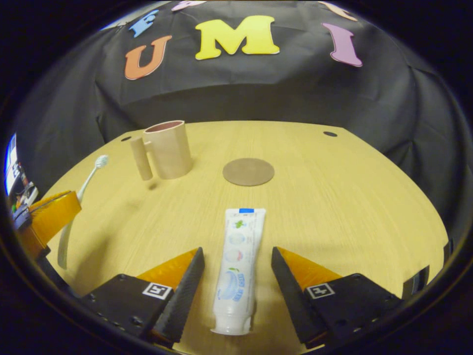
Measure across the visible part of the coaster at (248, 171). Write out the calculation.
Actual size ≈ 9.4 cm
Edges: (222, 172), (274, 172)
Size in the image = 274 - 222 = 52 px
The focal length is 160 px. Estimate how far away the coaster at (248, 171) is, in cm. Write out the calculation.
Depth = focal length · actual size / size in the image = 160 · 9.4 / 52 = 28.9 cm
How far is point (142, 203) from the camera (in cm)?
21.8
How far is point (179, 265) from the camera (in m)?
0.104
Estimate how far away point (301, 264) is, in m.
0.105
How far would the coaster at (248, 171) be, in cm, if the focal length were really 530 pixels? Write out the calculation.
Depth = focal length · actual size / size in the image = 530 · 9.4 / 52 = 95.8 cm
